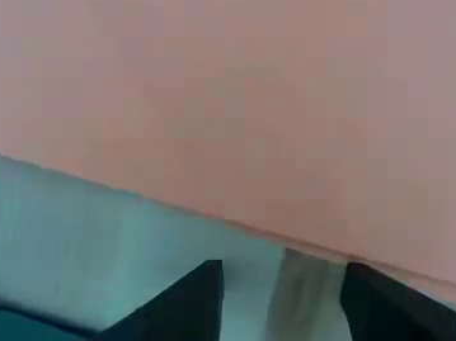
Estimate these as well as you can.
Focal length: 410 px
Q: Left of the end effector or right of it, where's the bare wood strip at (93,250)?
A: left
